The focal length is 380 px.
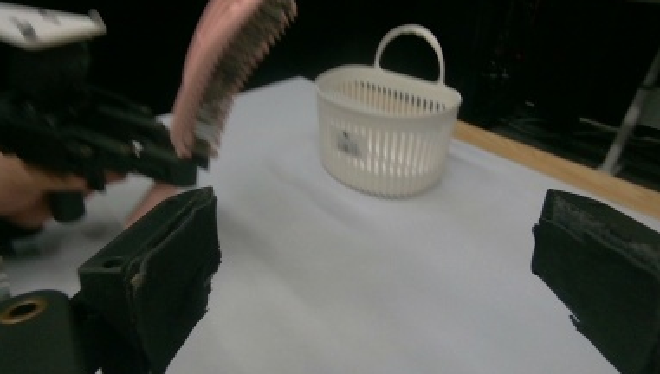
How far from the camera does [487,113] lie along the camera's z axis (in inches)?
74.79

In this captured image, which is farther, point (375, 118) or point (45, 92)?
point (375, 118)

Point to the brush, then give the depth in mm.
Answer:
(220, 61), 219 mm

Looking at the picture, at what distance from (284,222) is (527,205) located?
0.26 m

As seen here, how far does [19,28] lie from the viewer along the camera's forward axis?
216 mm

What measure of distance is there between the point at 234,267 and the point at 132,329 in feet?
0.90

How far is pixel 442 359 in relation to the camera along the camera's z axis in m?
0.26

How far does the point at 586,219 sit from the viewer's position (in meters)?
0.07

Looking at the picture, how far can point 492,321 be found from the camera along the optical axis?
0.28 m

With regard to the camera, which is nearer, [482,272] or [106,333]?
[106,333]

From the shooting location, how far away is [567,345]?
0.870ft

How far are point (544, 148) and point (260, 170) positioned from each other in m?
1.83

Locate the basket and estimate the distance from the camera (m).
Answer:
(387, 127), 0.356 m

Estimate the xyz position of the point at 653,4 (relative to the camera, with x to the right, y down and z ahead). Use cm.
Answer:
(113.2, -63.9, 128.9)

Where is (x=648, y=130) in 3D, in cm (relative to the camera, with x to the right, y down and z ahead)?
(132.0, -23.3, 152.2)

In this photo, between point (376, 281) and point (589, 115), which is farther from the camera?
point (589, 115)

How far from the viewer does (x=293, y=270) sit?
0.33m

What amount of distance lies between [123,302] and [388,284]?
27.2cm

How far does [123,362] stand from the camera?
0.215 feet
